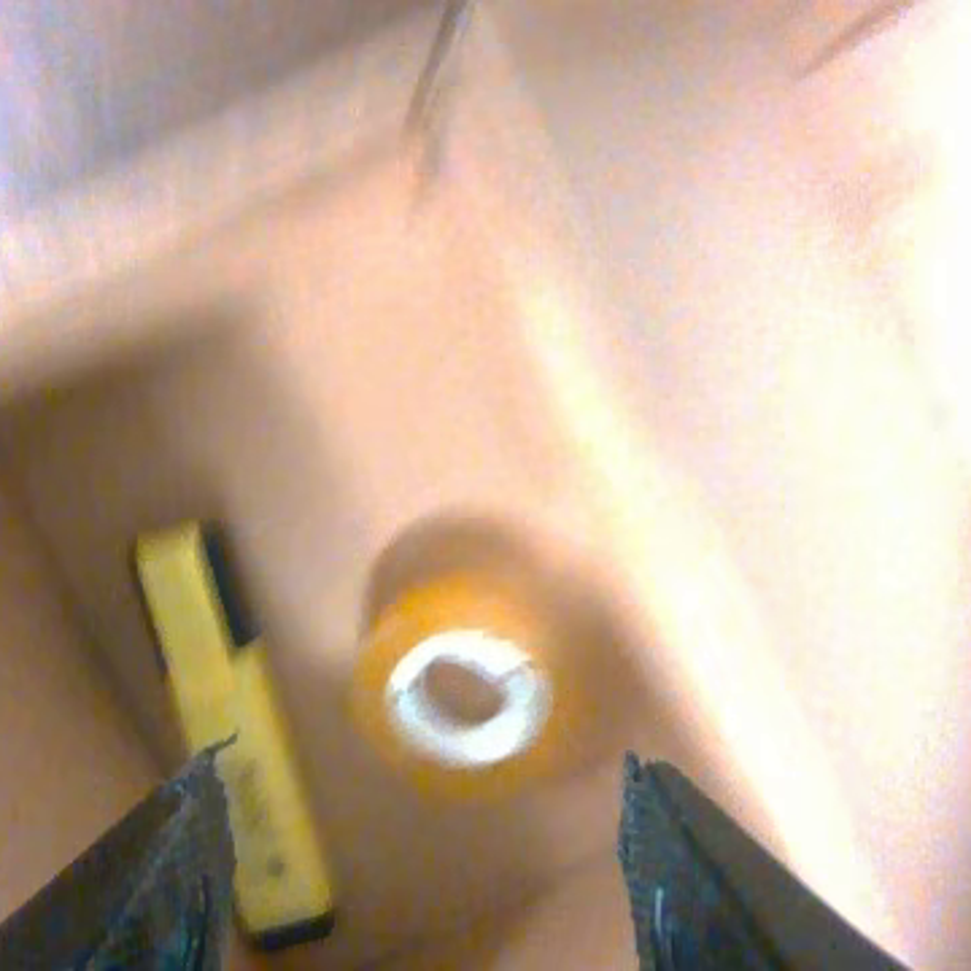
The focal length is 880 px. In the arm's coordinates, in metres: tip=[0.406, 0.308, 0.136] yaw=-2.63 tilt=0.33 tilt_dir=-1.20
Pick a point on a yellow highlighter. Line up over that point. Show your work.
Yellow highlighter: pixel (203, 624)
Going straight down, the gripper lands at: (409, 552)
Gap right in the image ~ -0.056 m
Gap up in the image ~ -0.018 m
Image right, in the arm's axes = (cos(yaw), sin(yaw)) = (cos(-2.63), sin(-2.63)) = (-0.872, -0.490)
Image up, in the arm's axes = (-sin(yaw), cos(yaw)) = (0.490, -0.872)
Move = gap right * image right + gap up * image up = -0.056 * (-0.872, -0.490) + (-0.018) * (0.490, -0.872) = (0.040, 0.043) m
Goal = tip + move = (0.406, 0.308) + (0.040, 0.043) = (0.446, 0.351) m
Distance to move = sqrt(0.040**2 + 0.043**2) = 0.059 m
Lined up before the move (within 0.02 m)? 0.059 >= 0.02, so no
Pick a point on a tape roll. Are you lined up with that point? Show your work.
Tape roll: pixel (467, 624)
Going straight down, the gripper lands at: (409, 552)
Gap right in the image ~ 0.015 m
Gap up in the image ~ -0.018 m
Image right, in the arm's axes = (cos(yaw), sin(yaw)) = (cos(-2.63), sin(-2.63)) = (-0.872, -0.490)
Image up, in the arm's axes = (-sin(yaw), cos(yaw)) = (0.490, -0.872)
Move = gap right * image right + gap up * image up = 0.015 * (-0.872, -0.490) + (-0.018) * (0.490, -0.872) = (-0.022, 0.008) m
Goal = tip + move = (0.406, 0.308) + (-0.022, 0.008) = (0.384, 0.316) m
Distance to move = sqrt((-0.022)**2 + 0.008**2) = 0.023 m
Lined up (within 0.02 m)? 0.023 >= 0.02, so no
